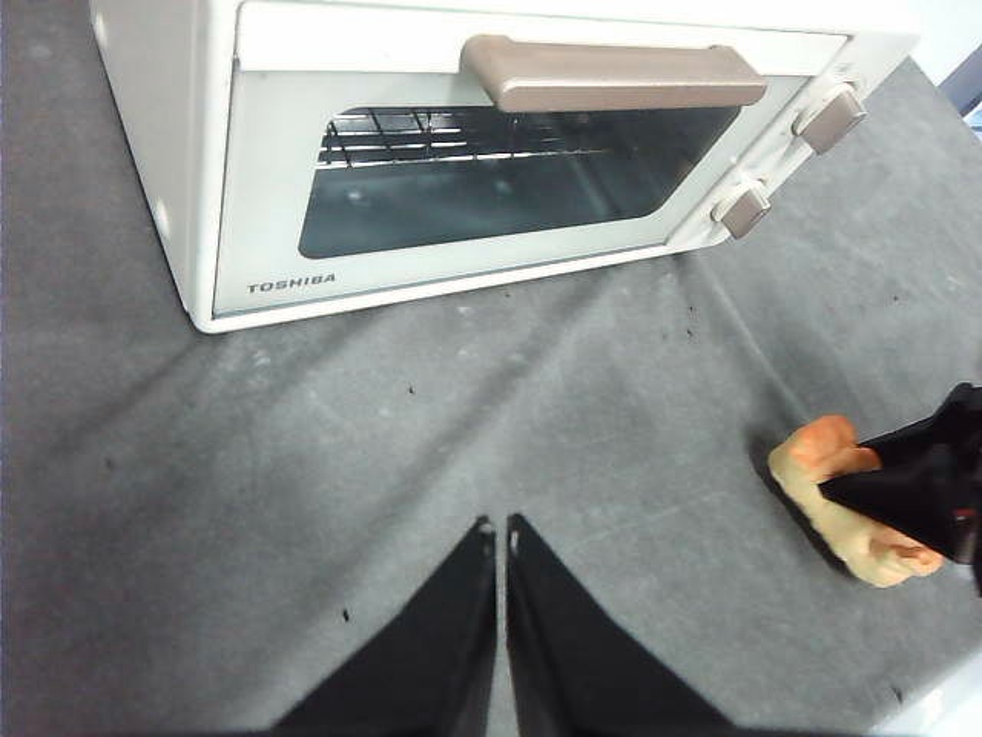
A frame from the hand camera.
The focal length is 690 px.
How deep is the handle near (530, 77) relative to the fingertips, in the gripper's pointing direction?
0.132m
How far must the arm move sideways so the gripper is aligned with the handle?
Right 0.009m
